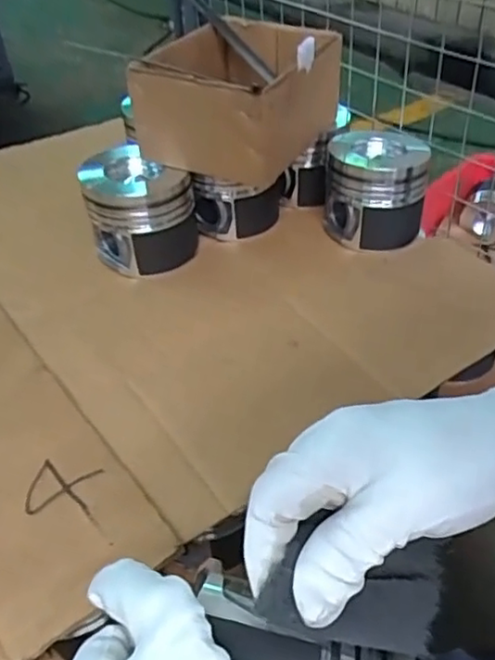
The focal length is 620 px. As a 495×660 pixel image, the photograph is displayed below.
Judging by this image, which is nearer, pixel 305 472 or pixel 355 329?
pixel 305 472

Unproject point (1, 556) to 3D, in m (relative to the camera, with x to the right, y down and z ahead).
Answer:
(-0.167, 0.156, 0.435)

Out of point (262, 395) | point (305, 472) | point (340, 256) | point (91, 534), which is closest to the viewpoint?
point (305, 472)

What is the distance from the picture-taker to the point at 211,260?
27.21 inches

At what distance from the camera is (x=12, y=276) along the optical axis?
71.4 cm

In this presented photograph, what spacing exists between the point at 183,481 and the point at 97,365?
0.517ft

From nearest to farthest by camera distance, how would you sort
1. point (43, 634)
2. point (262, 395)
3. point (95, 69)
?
point (43, 634) < point (262, 395) < point (95, 69)

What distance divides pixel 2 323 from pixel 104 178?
17.1cm

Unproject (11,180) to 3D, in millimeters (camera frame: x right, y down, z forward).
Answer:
(-304, -193, 863)

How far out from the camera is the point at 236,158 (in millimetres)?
616

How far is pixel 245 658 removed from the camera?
24.1cm

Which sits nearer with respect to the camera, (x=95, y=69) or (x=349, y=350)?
(x=349, y=350)

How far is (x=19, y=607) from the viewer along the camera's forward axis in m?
0.410

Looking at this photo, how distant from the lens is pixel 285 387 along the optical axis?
54.7cm

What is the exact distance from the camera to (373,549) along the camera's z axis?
248 millimetres

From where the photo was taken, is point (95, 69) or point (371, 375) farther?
point (95, 69)

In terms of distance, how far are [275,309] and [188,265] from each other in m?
0.128

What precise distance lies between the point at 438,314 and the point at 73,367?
354 millimetres

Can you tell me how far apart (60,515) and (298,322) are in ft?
0.899

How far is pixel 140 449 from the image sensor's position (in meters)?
0.496

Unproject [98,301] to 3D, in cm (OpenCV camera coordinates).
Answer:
(-14.8, -2.7, 65.1)

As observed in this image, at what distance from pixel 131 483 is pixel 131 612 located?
238 millimetres

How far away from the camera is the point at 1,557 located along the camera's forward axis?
435 millimetres
